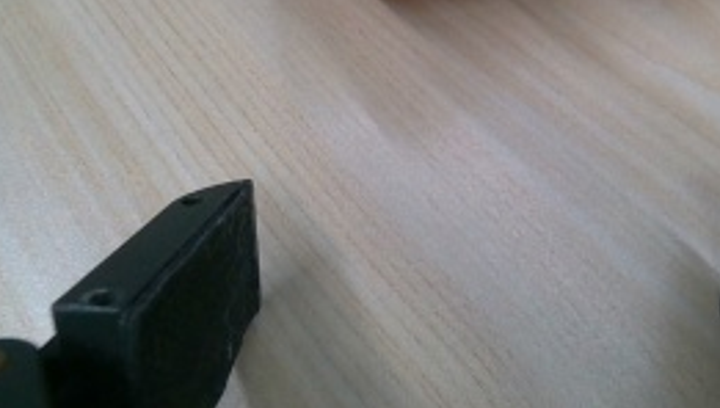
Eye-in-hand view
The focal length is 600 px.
Q1. Distance from point 657,183 to point 230,197?
A. 15.5 cm
B. 7.8 cm
C. 5.6 cm
D. 11.0 cm
A1. B. 7.8 cm

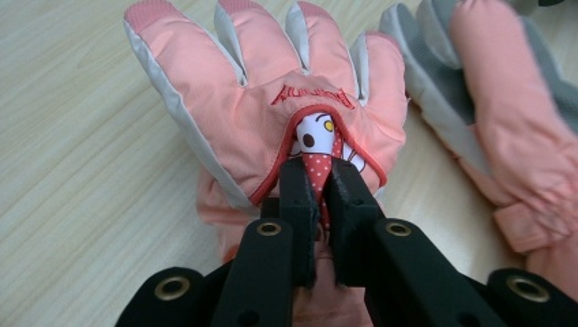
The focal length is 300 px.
Q2. Distance from point 427,250 to point 263,288?
A. 3.6 cm
B. 7.2 cm
A2. A. 3.6 cm

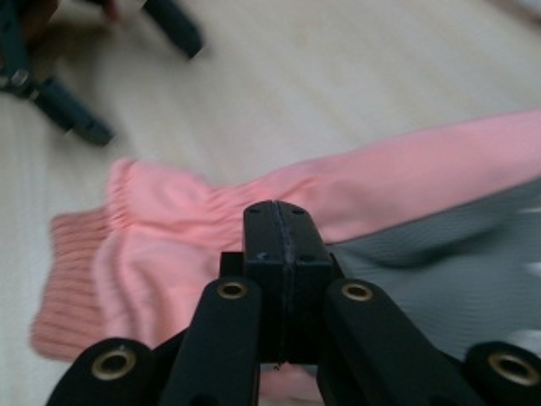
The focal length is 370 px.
Q3. Distance from point 316,247 to point 433,58?
A. 28.5 cm
B. 19.3 cm
A3. B. 19.3 cm

